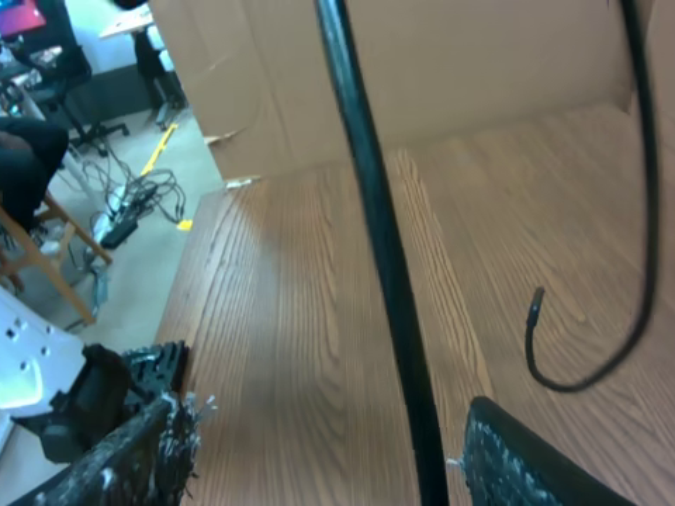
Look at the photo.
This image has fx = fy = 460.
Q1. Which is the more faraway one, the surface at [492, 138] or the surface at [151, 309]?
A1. Between the surface at [492, 138] and the surface at [151, 309], the one lying at greater depth is the surface at [151, 309].

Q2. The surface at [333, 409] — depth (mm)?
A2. Seen from the camera, the surface at [333, 409] lies at a depth of 499 mm.

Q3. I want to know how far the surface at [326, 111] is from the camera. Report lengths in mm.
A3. Relative to the camera, the surface at [326, 111] sits at a depth of 837 mm.

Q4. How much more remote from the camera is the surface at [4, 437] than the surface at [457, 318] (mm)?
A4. From the viewpoint, the surface at [4, 437] is farther than the surface at [457, 318] by approximately 1063 mm.

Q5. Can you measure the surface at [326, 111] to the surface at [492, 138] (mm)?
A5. Going straight from the surface at [326, 111] to the surface at [492, 138] covers 310 mm.

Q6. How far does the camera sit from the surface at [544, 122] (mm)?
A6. The surface at [544, 122] lies at roughly 838 mm from the camera.

